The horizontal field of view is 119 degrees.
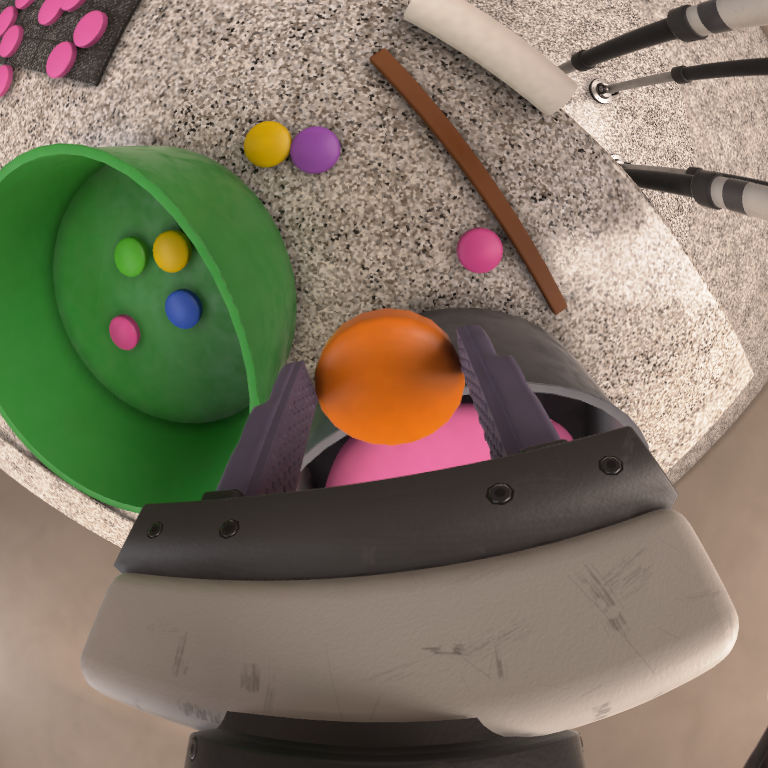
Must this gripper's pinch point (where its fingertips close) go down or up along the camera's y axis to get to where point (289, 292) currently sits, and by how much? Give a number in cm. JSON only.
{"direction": "up", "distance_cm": 11.5}

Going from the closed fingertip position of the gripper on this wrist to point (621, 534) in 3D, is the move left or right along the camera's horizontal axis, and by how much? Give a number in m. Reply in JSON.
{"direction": "right", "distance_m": 0.035}

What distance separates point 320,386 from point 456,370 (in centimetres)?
5.7

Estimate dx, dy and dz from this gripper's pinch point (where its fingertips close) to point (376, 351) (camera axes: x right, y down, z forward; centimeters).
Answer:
(-0.3, -0.5, -0.8)

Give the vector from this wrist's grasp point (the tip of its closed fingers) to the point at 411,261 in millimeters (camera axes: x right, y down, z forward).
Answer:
(38, -162, 343)

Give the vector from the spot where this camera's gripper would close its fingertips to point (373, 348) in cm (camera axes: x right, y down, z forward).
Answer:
(-0.4, -0.6, -0.9)

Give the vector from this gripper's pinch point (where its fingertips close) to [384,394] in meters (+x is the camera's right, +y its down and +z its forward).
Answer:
(0.000, 0.013, 0.003)

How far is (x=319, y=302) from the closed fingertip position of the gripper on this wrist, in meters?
0.402

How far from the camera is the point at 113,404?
59.4 cm

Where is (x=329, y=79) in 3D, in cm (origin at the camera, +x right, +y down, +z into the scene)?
(-6.9, -38.8, 35.7)

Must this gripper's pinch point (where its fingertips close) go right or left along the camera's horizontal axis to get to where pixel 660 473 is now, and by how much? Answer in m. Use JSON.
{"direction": "right", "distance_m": 0.048}

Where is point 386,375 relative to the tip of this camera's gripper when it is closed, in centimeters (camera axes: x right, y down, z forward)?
(0.1, 0.5, -0.2)

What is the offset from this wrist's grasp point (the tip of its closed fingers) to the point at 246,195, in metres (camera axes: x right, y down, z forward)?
(-0.173, -0.230, 0.252)

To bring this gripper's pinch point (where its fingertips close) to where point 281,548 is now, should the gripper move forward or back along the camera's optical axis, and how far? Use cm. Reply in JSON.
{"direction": "back", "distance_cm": 9.5}

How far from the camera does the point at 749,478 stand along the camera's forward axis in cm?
137.0

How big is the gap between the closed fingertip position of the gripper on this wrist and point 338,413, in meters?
0.030

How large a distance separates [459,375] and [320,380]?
5.8cm

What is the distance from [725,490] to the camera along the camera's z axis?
1.498m

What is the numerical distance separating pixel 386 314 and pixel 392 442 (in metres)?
0.060

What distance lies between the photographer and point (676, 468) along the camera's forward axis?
1794 mm
